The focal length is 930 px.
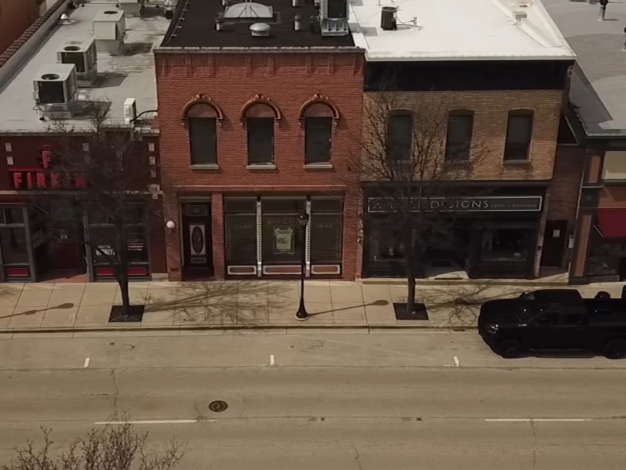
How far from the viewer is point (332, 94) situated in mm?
32391

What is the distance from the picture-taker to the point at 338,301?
3433 cm

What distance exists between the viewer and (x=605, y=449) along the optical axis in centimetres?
2660

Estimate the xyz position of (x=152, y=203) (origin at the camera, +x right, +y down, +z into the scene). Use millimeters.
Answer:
(-5867, -1135, 33968)

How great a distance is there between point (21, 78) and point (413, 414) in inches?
848

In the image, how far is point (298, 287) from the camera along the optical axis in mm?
35308

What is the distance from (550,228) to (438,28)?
8735 millimetres

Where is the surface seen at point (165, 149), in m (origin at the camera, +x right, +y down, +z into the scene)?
(-5.24, -3.03, 33.01)

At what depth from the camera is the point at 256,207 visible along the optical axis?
34.6m

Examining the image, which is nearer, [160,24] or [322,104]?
[322,104]

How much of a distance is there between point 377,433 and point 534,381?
5954 mm

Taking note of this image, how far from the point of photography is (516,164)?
33346 millimetres

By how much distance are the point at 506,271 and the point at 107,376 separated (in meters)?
15.6

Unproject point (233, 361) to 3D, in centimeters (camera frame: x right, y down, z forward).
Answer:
(-261, 417, 3055)

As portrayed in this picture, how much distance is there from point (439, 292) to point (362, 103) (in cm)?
779

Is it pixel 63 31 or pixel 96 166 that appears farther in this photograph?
pixel 63 31

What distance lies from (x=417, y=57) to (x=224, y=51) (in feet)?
21.4

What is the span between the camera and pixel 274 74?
1262 inches

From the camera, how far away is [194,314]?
33.3 m

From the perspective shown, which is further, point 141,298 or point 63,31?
point 63,31

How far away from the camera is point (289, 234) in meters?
35.1
